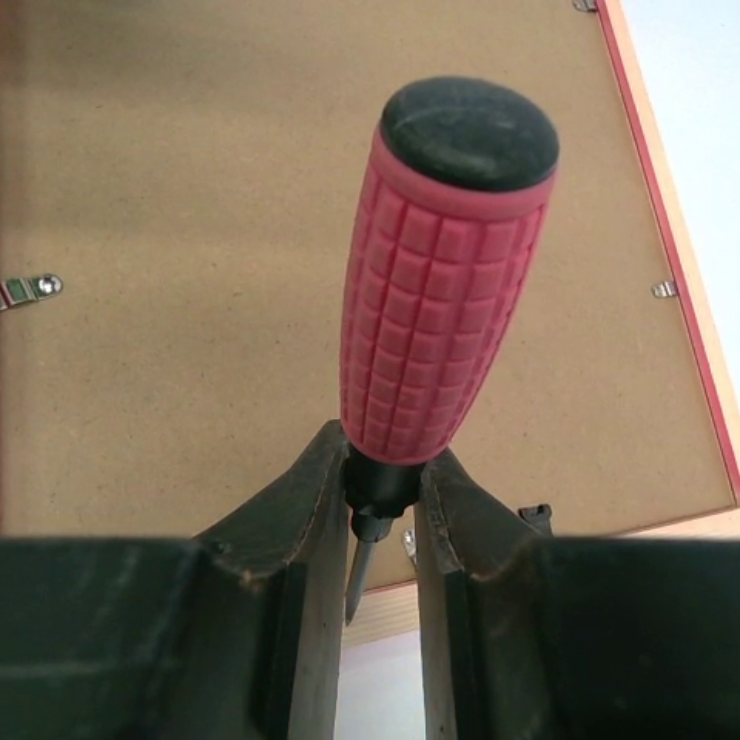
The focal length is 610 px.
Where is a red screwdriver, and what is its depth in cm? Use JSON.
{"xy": [463, 154], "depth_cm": 5.8}
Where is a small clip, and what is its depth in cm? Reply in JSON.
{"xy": [17, 292], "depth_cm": 17.8}
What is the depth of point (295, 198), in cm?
23.1
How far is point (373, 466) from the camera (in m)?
0.108
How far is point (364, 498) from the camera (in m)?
0.115
